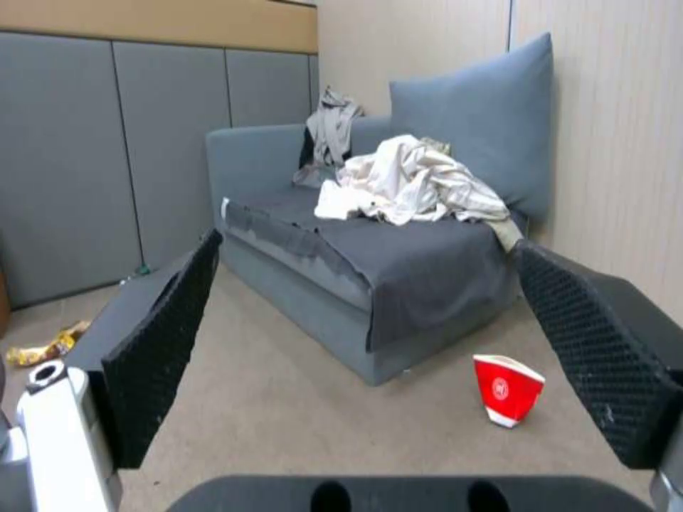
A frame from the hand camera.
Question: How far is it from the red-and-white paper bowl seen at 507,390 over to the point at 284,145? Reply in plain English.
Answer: roughly 1.50 metres

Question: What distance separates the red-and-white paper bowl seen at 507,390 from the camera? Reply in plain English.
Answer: Approximately 0.78 metres.

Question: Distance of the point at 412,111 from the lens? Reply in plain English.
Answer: 1.39 metres from the camera.

